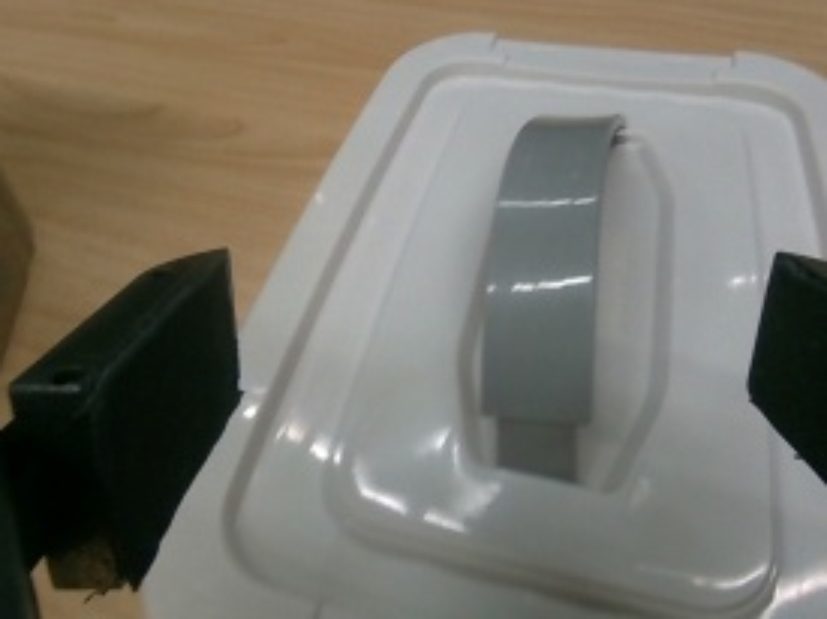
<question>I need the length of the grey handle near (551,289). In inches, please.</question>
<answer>4 in</answer>
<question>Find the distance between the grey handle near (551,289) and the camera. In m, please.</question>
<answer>0.14 m</answer>
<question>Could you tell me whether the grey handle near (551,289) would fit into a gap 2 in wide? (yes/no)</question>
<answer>yes</answer>
